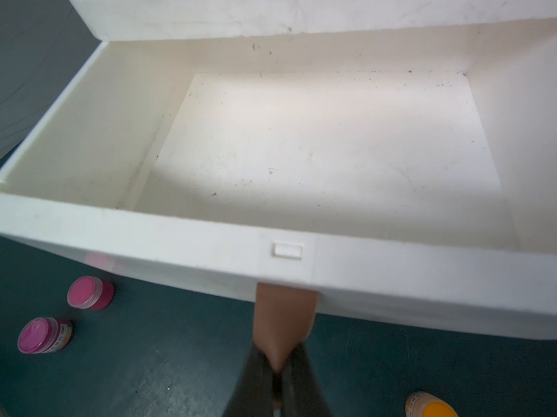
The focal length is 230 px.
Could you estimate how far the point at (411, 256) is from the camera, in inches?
2.6 in.
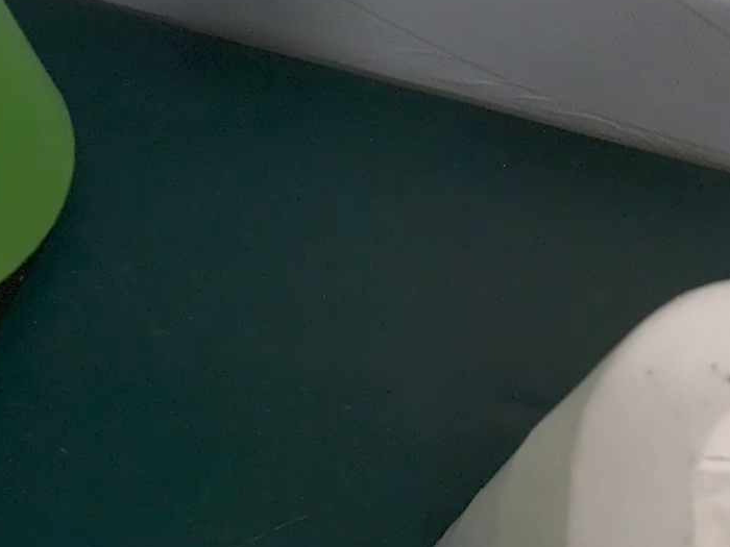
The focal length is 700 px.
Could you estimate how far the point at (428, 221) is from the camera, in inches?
15.4 in.
